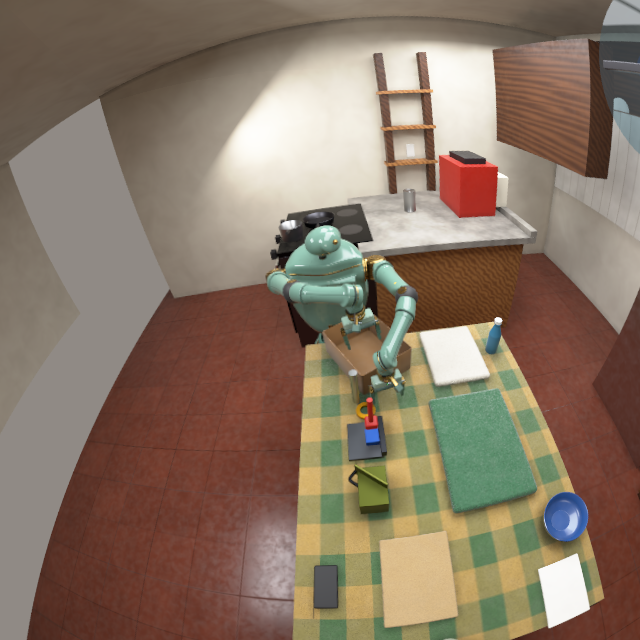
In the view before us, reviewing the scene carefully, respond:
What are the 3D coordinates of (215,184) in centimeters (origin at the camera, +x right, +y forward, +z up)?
(-107.8, 297.1, 139.8)

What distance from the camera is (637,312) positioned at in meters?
1.313

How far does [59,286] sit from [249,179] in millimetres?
3474

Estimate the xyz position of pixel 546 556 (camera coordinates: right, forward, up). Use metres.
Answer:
(0.723, 0.634, -0.755)

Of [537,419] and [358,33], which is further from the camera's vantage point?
[358,33]

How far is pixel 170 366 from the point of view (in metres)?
2.839

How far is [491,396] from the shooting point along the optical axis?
1140mm

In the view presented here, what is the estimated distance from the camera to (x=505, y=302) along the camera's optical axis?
7.705ft

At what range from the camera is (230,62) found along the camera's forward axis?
218.7 centimetres

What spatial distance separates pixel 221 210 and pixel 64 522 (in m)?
3.321

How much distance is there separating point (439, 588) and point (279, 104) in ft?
11.197

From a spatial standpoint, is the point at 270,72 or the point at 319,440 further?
the point at 270,72

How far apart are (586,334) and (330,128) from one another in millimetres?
3079

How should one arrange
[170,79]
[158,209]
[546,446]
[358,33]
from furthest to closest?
[158,209] → [170,79] → [358,33] → [546,446]

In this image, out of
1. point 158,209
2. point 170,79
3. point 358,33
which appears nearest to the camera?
point 358,33

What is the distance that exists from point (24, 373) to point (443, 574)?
15.821ft

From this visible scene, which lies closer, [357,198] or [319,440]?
[319,440]

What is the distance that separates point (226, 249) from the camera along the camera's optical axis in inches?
135.92

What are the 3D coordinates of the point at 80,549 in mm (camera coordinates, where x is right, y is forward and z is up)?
(-1729, 1408, -1656)

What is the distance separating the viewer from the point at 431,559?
0.742 meters

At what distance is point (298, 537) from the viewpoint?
88.5cm

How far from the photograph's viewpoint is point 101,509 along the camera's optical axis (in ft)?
5.537

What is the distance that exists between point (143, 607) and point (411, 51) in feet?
15.389
